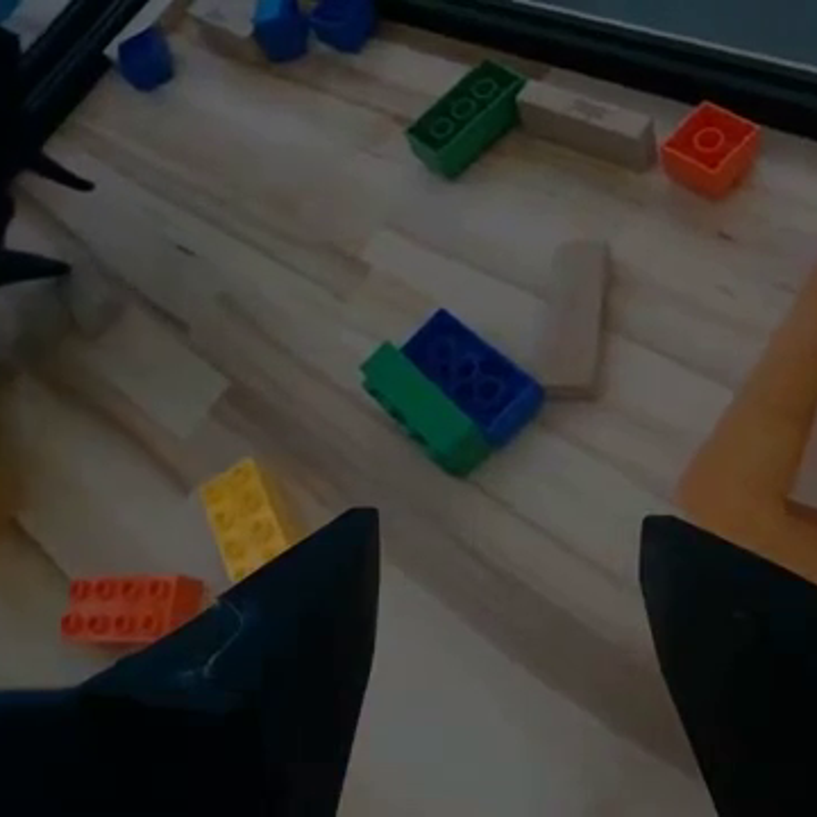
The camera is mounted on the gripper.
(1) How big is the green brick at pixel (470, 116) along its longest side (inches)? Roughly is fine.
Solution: 3
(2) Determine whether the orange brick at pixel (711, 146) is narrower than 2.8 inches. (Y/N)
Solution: Y
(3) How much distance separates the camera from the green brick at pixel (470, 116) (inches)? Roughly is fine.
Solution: 16
